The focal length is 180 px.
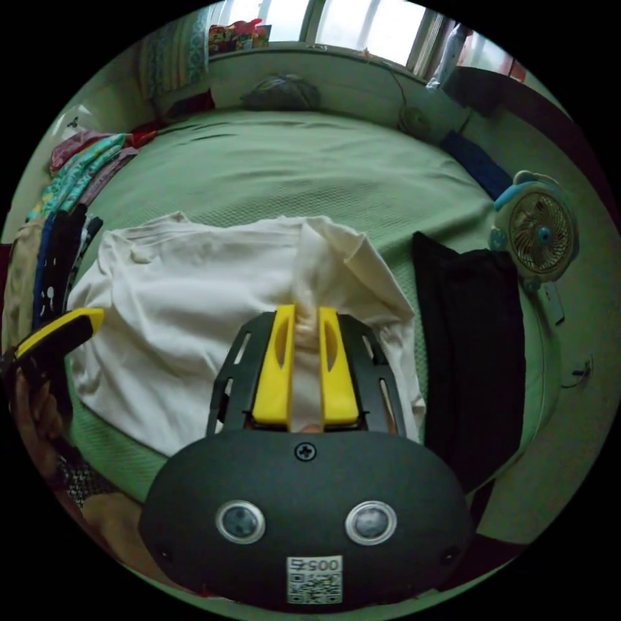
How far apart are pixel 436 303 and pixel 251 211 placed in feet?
0.95

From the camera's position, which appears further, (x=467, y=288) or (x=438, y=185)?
(x=438, y=185)

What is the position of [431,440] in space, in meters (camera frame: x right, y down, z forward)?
(0.138, 0.145, 0.152)

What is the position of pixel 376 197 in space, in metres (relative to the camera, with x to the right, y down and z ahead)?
(0.120, -0.220, 0.286)

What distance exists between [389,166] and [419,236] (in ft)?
1.11

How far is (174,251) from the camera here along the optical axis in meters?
0.19

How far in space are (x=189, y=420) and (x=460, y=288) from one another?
1.246ft

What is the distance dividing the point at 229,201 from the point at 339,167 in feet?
0.80

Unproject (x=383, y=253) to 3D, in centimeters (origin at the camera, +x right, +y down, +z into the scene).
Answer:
(9.2, -7.9, 21.7)

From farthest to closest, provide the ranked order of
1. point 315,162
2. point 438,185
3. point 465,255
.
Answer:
point 438,185, point 315,162, point 465,255

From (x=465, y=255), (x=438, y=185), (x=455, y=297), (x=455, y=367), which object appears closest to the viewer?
(x=455, y=367)

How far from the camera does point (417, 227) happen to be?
0.794 ft

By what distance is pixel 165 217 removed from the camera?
20.5 centimetres

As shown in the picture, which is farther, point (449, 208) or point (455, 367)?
point (449, 208)

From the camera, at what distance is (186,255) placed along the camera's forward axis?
190mm

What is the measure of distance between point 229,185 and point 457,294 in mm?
412

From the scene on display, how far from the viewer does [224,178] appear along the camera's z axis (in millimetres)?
263

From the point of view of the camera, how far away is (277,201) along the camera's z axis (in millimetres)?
250

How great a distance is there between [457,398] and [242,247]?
0.32 meters

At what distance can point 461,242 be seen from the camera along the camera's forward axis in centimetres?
27.1

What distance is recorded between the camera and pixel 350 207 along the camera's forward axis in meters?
0.27

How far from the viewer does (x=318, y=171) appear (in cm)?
29.5

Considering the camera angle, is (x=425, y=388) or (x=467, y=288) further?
(x=467, y=288)
